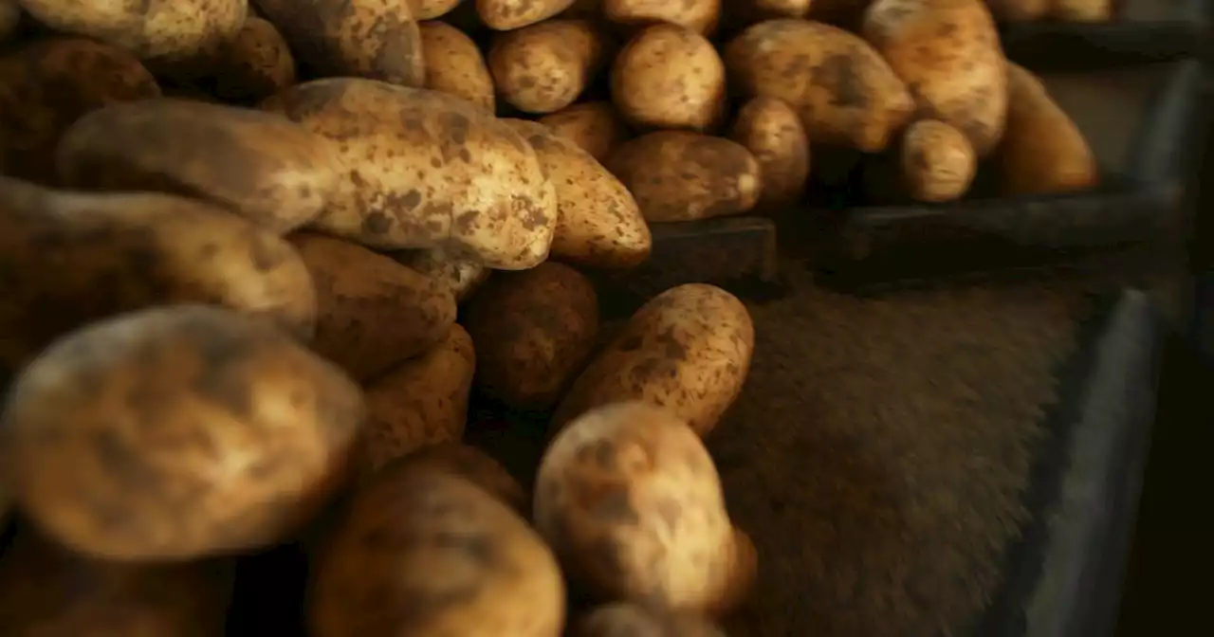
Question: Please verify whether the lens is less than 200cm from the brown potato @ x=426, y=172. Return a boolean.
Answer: True

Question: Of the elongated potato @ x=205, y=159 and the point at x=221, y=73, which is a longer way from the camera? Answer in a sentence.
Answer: When the elongated potato @ x=205, y=159 and the point at x=221, y=73 are compared by camera distance, the farther is the point at x=221, y=73.

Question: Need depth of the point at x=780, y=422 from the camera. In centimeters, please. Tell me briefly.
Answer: The point at x=780, y=422 lies at roughly 75.8cm from the camera.

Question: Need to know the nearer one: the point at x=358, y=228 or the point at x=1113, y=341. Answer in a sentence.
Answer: The point at x=358, y=228 and the point at x=1113, y=341 differ in depth, and the closer of them is the point at x=358, y=228.

